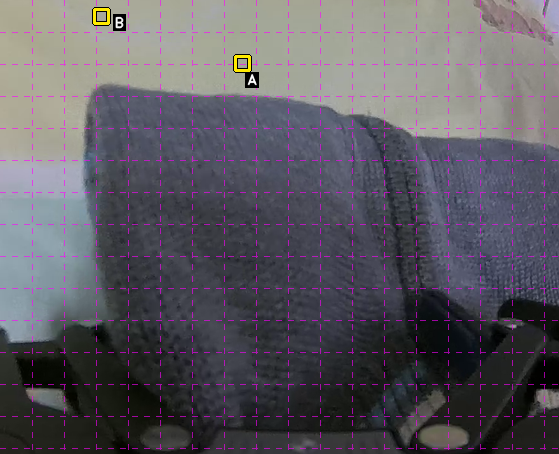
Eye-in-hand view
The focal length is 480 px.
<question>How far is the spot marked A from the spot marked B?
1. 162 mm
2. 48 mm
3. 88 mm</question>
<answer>3. 88 mm</answer>
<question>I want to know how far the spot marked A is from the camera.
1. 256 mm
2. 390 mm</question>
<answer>1. 256 mm</answer>
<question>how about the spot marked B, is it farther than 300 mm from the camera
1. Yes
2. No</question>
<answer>2. No</answer>
